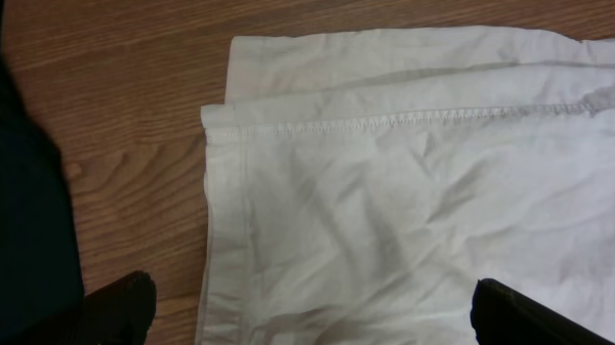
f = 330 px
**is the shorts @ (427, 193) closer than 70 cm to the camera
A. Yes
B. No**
A

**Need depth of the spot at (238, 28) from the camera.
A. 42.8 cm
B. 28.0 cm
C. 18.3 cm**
B

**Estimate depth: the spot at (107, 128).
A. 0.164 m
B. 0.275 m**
B

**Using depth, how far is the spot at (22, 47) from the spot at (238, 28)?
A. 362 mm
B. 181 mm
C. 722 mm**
B

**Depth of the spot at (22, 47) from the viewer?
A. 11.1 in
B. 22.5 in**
A

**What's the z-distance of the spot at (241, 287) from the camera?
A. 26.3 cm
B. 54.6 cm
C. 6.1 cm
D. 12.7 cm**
A

